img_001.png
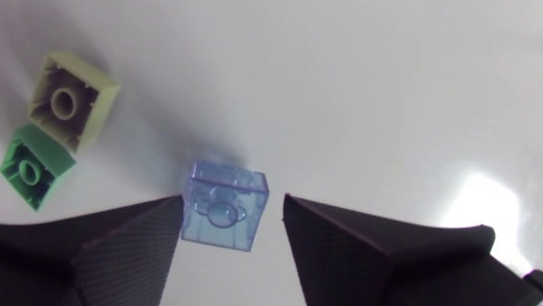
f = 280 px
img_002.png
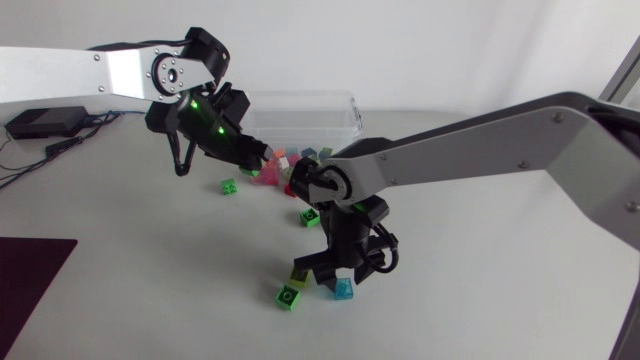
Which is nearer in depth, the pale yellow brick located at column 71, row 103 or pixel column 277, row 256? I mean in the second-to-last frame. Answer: The pale yellow brick located at column 71, row 103 is nearer the lens.
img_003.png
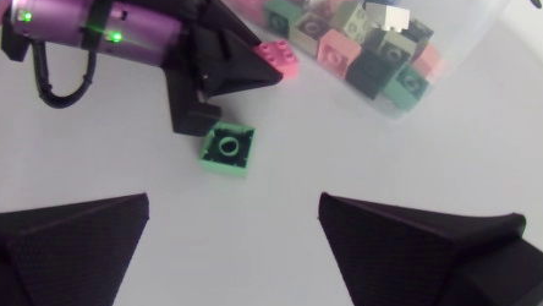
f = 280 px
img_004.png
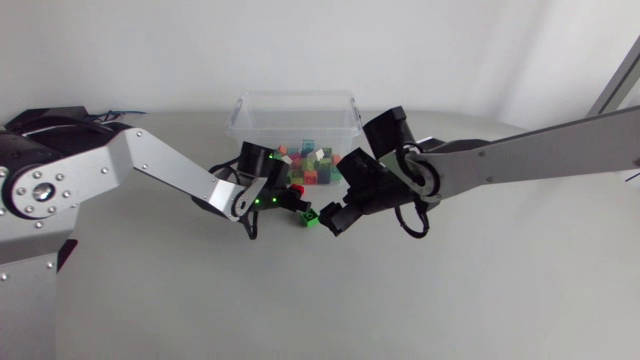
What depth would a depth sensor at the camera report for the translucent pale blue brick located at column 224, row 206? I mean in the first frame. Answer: About 10.8 centimeters.
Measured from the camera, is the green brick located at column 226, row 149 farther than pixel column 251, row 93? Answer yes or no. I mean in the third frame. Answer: no
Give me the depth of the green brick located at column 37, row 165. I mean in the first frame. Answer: It's 9.7 centimeters away.
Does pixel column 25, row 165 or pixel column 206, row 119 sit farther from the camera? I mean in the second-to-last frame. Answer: The farther one is pixel column 25, row 165.
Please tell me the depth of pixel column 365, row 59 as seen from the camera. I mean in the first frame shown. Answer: 11.8 centimeters, roughly.
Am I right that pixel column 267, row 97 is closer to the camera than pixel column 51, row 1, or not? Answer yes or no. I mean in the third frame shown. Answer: no
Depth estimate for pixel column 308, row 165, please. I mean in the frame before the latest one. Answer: It's about 20.6 centimeters away.
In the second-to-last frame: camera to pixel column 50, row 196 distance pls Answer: It's about 17.8 centimeters away.
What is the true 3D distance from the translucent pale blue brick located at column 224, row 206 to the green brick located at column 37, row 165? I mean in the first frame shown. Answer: About 9.2 centimeters.
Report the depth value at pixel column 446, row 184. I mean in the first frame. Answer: Its depth is about 15.0 centimeters.
